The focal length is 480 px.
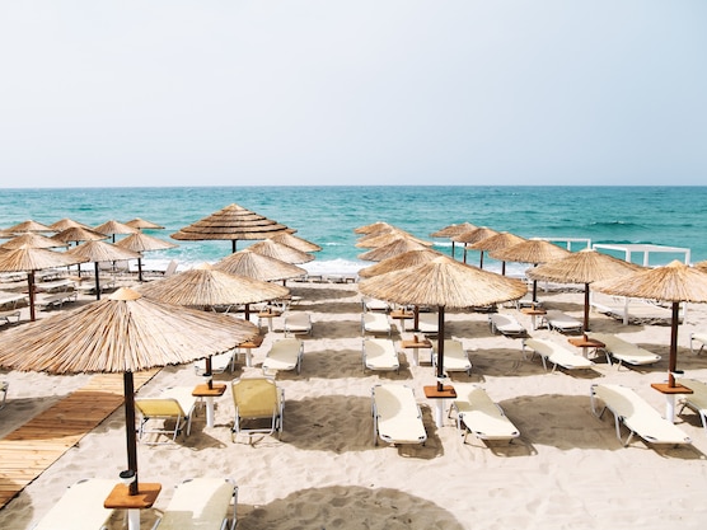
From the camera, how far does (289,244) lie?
13.4 meters

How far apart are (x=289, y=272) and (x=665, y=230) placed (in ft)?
146

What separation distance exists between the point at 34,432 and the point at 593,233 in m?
44.7

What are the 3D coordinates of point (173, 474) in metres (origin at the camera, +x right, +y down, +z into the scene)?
(-1.97, 2.30, 5.22)

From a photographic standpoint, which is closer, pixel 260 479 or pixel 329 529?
pixel 329 529

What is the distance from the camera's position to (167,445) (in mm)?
5811

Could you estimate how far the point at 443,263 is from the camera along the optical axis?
20.5 feet

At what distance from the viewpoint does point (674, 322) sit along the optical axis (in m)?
6.54

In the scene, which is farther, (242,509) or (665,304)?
(665,304)

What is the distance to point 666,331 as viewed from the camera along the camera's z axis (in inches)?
429

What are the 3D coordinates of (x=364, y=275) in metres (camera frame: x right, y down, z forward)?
(0.20, 0.19, 9.07)

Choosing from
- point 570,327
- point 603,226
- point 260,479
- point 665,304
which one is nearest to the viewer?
point 260,479

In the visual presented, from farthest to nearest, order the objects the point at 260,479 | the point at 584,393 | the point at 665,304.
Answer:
the point at 665,304 > the point at 584,393 > the point at 260,479

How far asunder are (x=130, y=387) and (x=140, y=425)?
9.36 ft

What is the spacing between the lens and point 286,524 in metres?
4.47

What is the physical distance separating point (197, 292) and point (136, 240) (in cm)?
1062

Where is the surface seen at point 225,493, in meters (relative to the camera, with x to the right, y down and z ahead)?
(-1.16, 2.08, 4.36)

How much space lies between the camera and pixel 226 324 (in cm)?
418

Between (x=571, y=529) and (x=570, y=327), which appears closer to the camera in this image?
(x=571, y=529)

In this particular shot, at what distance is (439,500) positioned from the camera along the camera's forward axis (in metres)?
4.84

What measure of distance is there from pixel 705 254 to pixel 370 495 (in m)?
34.5

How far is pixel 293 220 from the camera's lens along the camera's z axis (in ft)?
162

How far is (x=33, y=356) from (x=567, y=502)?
4913 millimetres
